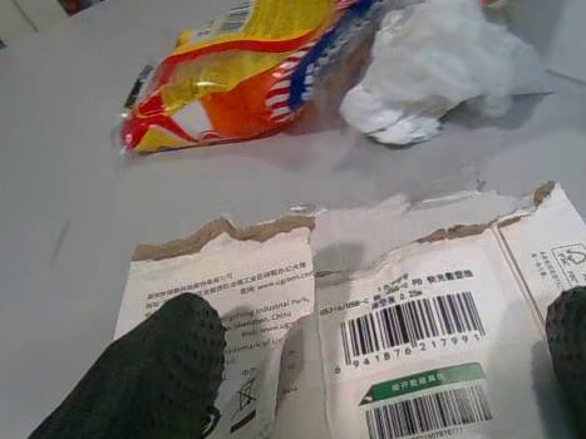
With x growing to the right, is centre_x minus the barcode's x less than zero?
Yes
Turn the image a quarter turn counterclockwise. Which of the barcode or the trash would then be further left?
The trash
